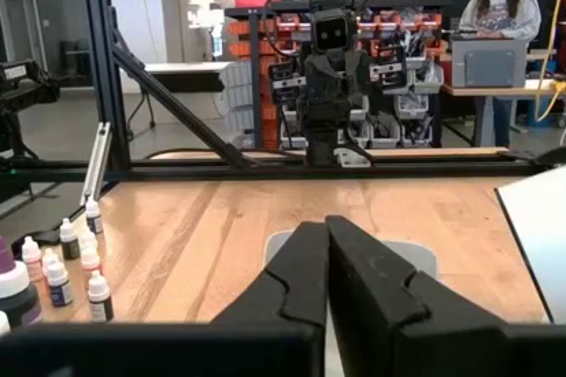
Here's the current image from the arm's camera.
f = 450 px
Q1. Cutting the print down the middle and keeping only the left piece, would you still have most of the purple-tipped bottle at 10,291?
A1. yes

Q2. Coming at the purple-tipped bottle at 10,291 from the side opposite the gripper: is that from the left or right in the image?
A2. left

